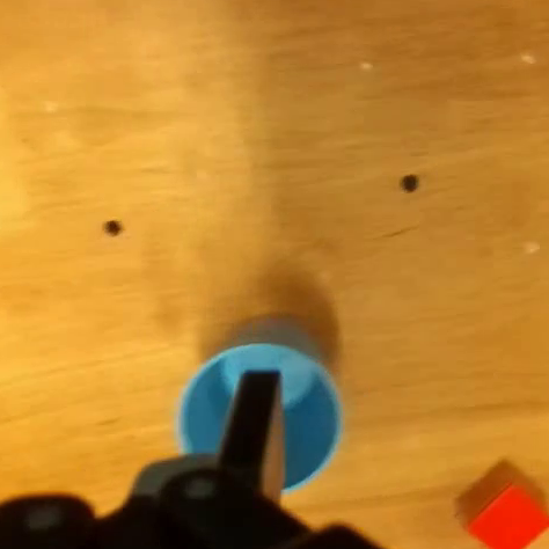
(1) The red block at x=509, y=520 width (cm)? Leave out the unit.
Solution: 5.3
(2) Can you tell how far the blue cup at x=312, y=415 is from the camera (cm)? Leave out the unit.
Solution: 47.3
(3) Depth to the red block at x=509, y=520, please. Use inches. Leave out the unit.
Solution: 20.7
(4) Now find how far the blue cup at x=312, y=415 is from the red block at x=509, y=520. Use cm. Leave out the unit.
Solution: 14.7
